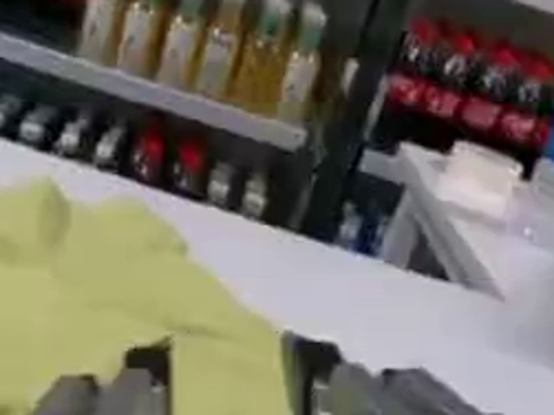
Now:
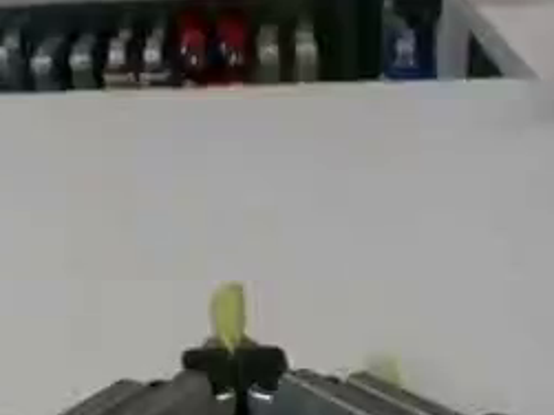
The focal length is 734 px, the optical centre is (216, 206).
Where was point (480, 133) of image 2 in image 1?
[449, 339]
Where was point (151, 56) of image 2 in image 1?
[103, 151]
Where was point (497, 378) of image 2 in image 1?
out of view
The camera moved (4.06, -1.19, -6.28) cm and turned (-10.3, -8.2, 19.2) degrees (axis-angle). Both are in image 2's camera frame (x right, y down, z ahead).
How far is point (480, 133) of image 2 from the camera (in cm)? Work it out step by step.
Same point in image 1: (449, 339)
Lens distortion: small
Corrected for the turn = (449, 339) rotated by (10.3, 8.2, -19.2) degrees = (578, 106)
Disparity in x = 578 − 480 = 98 px
Pixels from centre = 578 − 216 = 362 px
Depth = (focal length × move right − pixels from centre × move ahead) ÷ disparity = (734 × 4.06 − 362 × (-6.28)) ÷ 98 = (2980.04 − (-2273.36)) ÷ 98 = 5253.4 ÷ 98 = 53.6 cm
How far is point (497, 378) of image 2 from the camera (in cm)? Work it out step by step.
Same point in image 1: out of view, so can't triangulate
Estimated depth ≈ 32.0 cm
